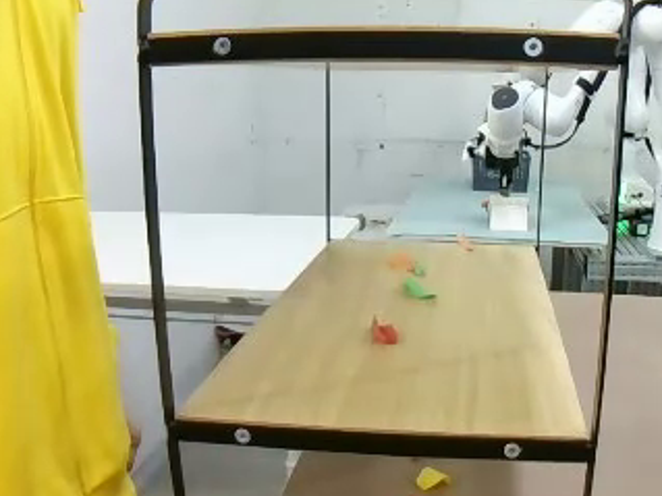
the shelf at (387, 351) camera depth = 17.1 inches
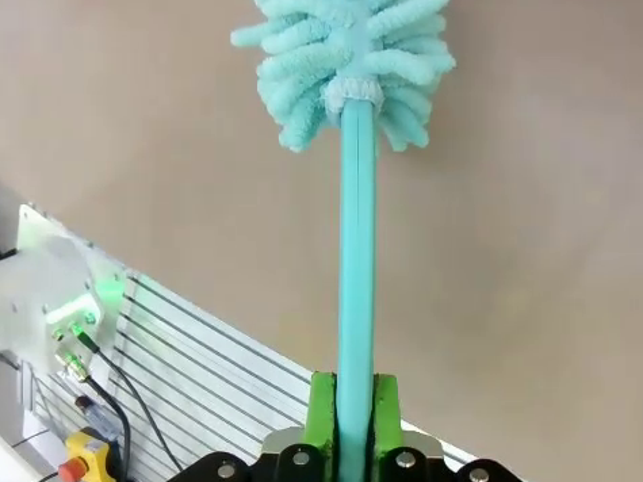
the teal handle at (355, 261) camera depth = 4.9 inches
